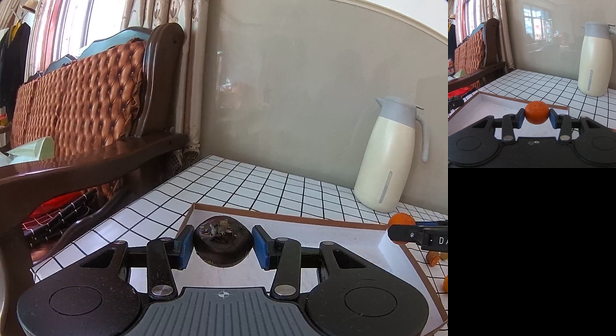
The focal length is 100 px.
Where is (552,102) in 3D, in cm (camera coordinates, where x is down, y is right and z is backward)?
(6.1, 6.9, -31.9)

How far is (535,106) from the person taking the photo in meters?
0.128

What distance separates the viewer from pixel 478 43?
0.587m

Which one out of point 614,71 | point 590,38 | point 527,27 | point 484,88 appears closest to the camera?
point 590,38

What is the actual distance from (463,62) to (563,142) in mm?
1268

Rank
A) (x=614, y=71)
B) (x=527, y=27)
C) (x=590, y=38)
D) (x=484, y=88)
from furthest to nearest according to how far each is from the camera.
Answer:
1. (x=527, y=27)
2. (x=484, y=88)
3. (x=614, y=71)
4. (x=590, y=38)

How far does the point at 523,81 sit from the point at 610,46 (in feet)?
1.345

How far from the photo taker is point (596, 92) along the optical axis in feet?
0.961

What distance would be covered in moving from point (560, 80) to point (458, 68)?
1.545 m

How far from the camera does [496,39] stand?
23.47 inches

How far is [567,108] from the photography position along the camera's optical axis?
0.222 m

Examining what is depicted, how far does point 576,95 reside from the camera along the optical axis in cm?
33.0

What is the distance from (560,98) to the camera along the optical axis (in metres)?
0.332

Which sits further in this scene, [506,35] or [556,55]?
[506,35]

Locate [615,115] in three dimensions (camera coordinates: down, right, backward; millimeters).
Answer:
(97, 260, -205)

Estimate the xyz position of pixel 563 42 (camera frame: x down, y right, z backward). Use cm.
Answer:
(-21.1, 15.2, -43.3)

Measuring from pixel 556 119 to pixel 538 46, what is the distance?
0.508m

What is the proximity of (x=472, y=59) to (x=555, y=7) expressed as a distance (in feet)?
2.298

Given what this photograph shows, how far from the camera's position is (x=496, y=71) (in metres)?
0.638

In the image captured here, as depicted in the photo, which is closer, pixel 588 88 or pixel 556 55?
pixel 588 88

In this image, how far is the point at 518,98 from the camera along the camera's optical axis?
0.364 meters

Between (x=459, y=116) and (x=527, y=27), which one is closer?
(x=459, y=116)

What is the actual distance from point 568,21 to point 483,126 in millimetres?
495
